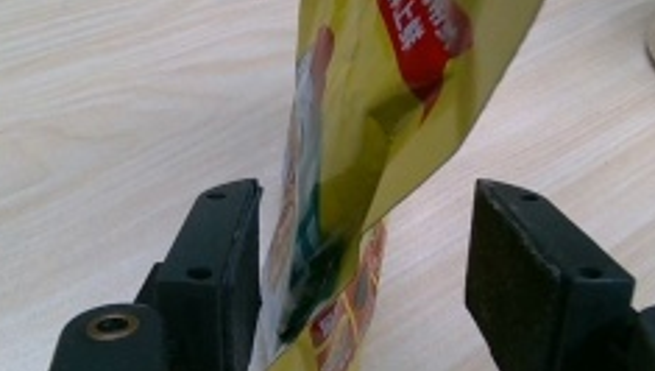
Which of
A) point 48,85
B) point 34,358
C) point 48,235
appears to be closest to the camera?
point 34,358

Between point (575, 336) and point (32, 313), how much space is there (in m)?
0.147

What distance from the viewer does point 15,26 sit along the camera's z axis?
248 mm

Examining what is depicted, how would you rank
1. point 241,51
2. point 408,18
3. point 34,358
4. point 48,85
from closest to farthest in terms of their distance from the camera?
point 408,18, point 34,358, point 48,85, point 241,51

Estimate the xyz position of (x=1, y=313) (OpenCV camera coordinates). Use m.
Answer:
(-0.091, 0.036, 0.166)

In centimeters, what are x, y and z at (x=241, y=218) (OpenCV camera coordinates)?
(-1.3, 0.5, 9.4)

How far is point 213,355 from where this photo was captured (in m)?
0.077

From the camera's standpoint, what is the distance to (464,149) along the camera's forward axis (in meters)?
0.231

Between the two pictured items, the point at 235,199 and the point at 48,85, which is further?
the point at 48,85

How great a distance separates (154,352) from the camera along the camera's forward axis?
0.067 meters

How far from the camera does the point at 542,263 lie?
81mm

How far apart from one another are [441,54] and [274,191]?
0.489ft

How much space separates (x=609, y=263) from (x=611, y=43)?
24.3 centimetres

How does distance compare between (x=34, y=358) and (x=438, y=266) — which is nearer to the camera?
(x=34, y=358)

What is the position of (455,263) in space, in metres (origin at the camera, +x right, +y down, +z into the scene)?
(0.042, 0.026, 0.195)

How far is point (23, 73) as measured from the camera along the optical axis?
23.0cm

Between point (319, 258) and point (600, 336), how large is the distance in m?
0.038

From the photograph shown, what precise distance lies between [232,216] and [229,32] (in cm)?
18.3

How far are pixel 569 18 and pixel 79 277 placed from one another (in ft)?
0.825

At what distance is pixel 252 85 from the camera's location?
24.1 cm

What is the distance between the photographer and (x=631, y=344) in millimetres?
74

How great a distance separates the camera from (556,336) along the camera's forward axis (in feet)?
0.255

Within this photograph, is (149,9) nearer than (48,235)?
No
